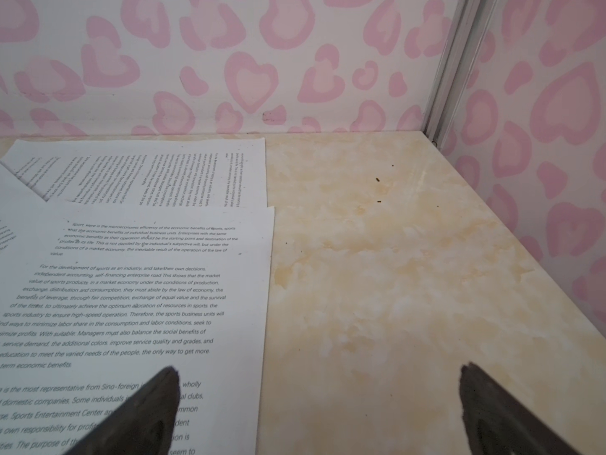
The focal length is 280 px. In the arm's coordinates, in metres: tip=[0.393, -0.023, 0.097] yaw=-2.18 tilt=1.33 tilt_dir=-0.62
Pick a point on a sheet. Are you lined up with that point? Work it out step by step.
Sheet: pixel (120, 172)
Going straight down, the gripper lands at: (308, 454)
Offset right in the picture ≈ -0.215 m
Offset up in the picture ≈ 0.239 m
Picture right, in the arm's axes = (cos(yaw), sin(yaw)) = (cos(-2.18), sin(-2.18)) = (-0.572, -0.820)
Picture up, in the arm's axes = (-sin(yaw), cos(yaw)) = (0.820, -0.572)
Move = offset right × picture right + offset up × picture up = -0.215 × (-0.572, -0.820) + 0.239 × (0.820, -0.572) = (0.319, 0.040) m
Goal = tip + move = (0.393, -0.023) + (0.319, 0.040) = (0.712, 0.017) m
Distance to move = √(0.319² + 0.040²) = 0.321 m
Lined up (within 0.02 m)? 0.321 ≥ 0.02, so no
